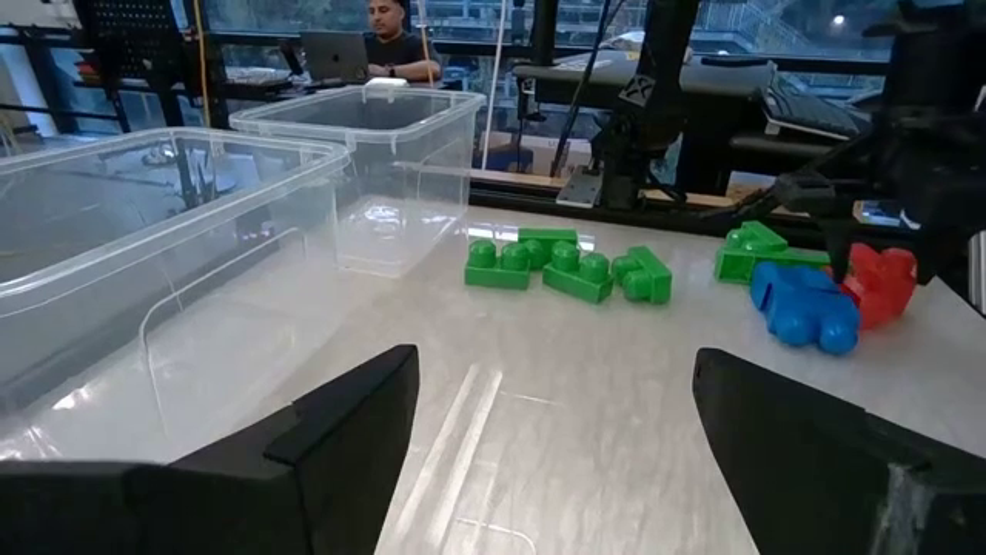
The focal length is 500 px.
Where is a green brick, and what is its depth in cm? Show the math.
Position in the image: (501, 272)
Edge pixels: (467, 261), (529, 268)
Span in pixels = √((529 - 467)² + (268 - 261)²) = 62 px
True span ≈ 6.2 cm
Depth = focal length · true span / span in pixels = 500 · 6.2 / 62 = 50.0 cm
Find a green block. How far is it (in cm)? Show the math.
Position in the image: (641, 275)
Edge pixels: (613, 275), (670, 275)
Span in pixels = 670 - 613 = 57 px
True span ≈ 5.3 cm
Depth = focal length · true span / span in pixels = 500 · 5.3 / 57 = 46.5 cm
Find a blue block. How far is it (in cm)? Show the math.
Position in the image: (809, 310)
Edge pixels: (753, 296), (858, 318)
Span in pixels = √((858 - 753)² + (318 - 296)²) = 107 px
True span ≈ 8.7 cm
Depth = focal length · true span / span in pixels = 500 · 8.7 / 107 = 40.7 cm
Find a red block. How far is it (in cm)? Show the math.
Position in the image: (882, 279)
Edge pixels: (873, 327), (883, 252)
Span in pixels = √((883 - 873)² + (327 - 252)²) = 76 px
True span ≈ 6.8 cm
Depth = focal length · true span / span in pixels = 500 · 6.8 / 76 = 44.7 cm
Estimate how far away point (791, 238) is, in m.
0.60
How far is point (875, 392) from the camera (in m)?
0.37
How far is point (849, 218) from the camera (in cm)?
40.4
